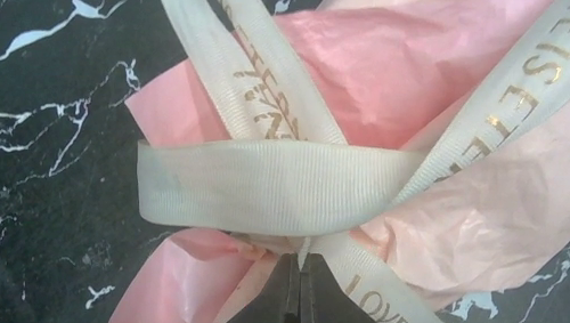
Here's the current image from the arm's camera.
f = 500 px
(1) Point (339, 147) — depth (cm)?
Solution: 12.8
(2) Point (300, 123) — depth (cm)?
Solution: 13.8
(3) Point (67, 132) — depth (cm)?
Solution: 24.7
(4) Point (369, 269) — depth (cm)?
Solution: 14.0
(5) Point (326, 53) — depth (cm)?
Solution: 16.7
